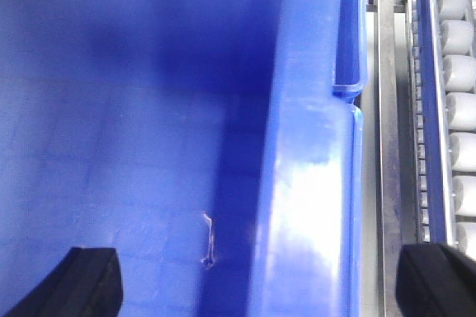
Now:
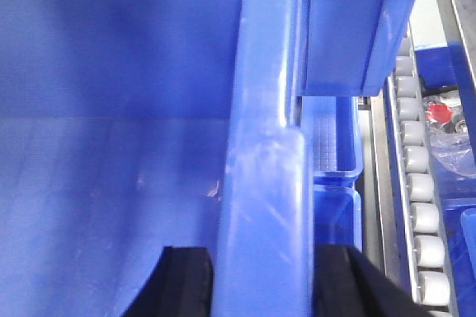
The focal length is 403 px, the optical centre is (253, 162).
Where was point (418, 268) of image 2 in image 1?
[457, 217]
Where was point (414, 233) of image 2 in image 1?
[454, 172]
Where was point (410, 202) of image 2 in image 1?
[450, 130]
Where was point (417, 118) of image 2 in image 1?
[464, 17]
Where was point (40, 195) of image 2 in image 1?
out of view
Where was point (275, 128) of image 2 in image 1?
moved
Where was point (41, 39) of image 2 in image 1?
out of view
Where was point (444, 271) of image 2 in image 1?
out of view
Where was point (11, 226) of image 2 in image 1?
out of view
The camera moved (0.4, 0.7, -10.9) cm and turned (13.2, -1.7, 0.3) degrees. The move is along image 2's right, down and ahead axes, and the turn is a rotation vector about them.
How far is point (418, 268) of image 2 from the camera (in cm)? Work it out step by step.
Same point in image 1: (457, 217)
Lens distortion: small
Without the rotation = (457, 217) rotated by (-13.2, 1.7, -0.3) degrees = (486, 317)
Shift in x = 486 - 418 = 68 px
Pixels from centre = 486 - 253 = 233 px
Depth = (focal length * move right - pixels from centre * move ahead) / shift = (403 * 0.4 - 233 * (-10.9)) / 68 = (161.2 - (-2539.7)) / 68 = 2700.9 / 68 = 39.7 cm
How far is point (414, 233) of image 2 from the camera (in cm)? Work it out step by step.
Same point in image 1: (454, 172)
Lens distortion: small
Without the rotation = (454, 172) rotated by (-13.2, 1.7, -0.3) degrees = (476, 267)
Shift in x = 476 - 414 = 62 px
Pixels from centre = 476 - 253 = 223 px
Depth = (focal length * move right - pixels from centre * move ahead) / shift = (403 * 0.4 - 223 * (-10.9)) / 62 = (161.2 - (-2430.7)) / 62 = 2591.9 / 62 = 41.8 cm
